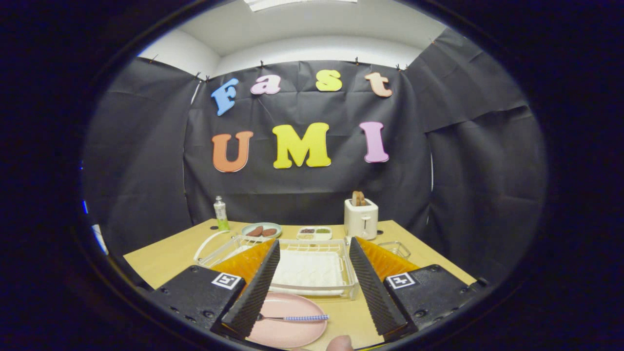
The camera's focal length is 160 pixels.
(1) how far away is the small divided dish seen at column 315, row 232 from the camera in this shot
[mm]
Solution: Roughly 704 millimeters.
(2) how far away is the white toaster seen at column 361, row 218 from the camera in this shot
[mm]
Solution: Roughly 580 millimeters.
(3) how far away is the point at column 338, row 194 from the camera in this shot
[mm]
Solution: Roughly 917 millimeters.
(4) how far away is the point at column 255, row 203 from the camera in this shot
[mm]
Solution: Roughly 906 millimeters.
(5) how far away is the green-based bottle seen at column 220, row 213 from the camera in this shot
[mm]
Solution: Roughly 629 millimeters.
(6) how far away is the point at column 404, row 230 from the camera in this shot
[mm]
Solution: Roughly 622 millimeters.
(7) The point at column 421, row 233 is how far from the camera in mm?
Solution: Roughly 898 millimeters.
(8) What's the range from the camera to the point at column 191, row 168 in mm?
Solution: Roughly 848 millimeters.
